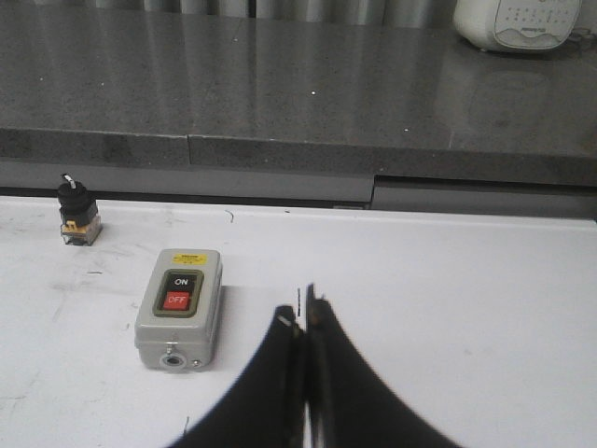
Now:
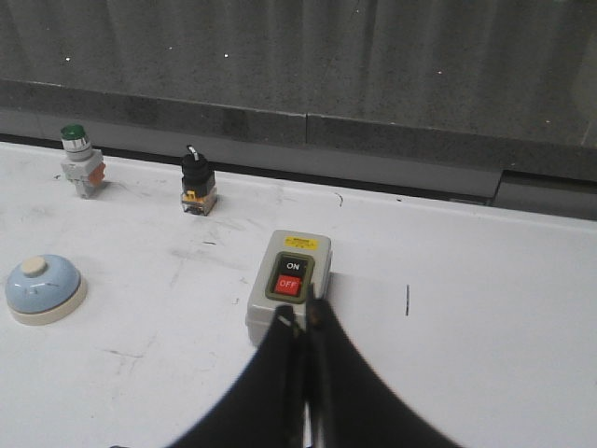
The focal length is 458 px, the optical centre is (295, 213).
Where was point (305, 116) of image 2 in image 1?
[186, 137]
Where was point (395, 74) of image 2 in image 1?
[272, 95]
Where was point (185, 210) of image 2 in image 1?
[66, 242]
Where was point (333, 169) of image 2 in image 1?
[221, 188]
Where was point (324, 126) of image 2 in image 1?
[206, 146]
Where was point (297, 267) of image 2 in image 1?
[185, 282]
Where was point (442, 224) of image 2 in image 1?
[327, 230]
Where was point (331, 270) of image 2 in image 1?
[223, 283]
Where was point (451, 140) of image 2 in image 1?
[325, 151]
